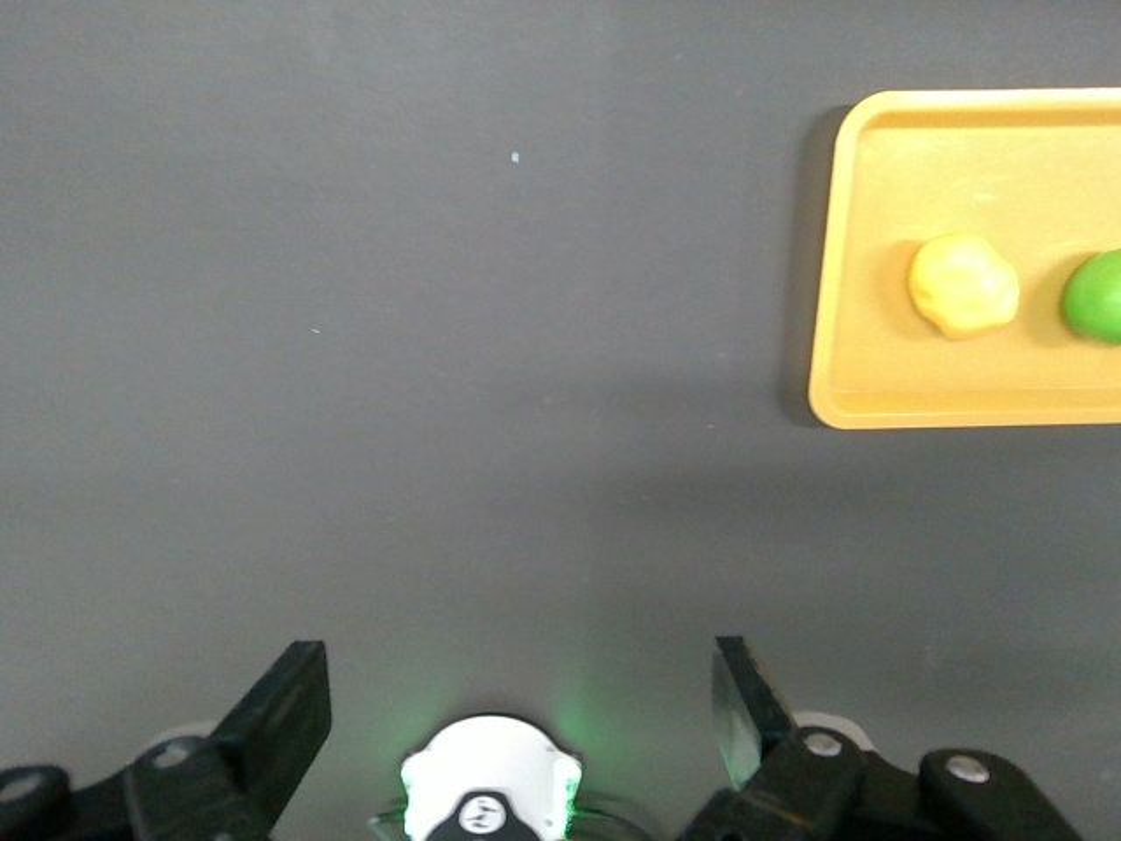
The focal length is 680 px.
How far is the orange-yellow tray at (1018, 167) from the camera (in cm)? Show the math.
True span ~ 26.5 cm
Edges: (965, 91), (965, 424)
Span in the image = 424 - 91 = 333 px
Depth = focal length * true span / span in the image = 680 * 26.5 / 333 = 54.1 cm
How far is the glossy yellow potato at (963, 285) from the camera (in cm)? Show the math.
True span ~ 8.1 cm
Edges: (944, 235), (982, 331)
Span in the image = sqrt((982 - 944)**2 + (331 - 235)**2) = 103 px
Depth = focal length * true span / span in the image = 680 * 8.1 / 103 = 53.5 cm
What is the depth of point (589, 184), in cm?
53.2
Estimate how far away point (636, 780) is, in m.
0.73
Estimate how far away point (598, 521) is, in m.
0.63
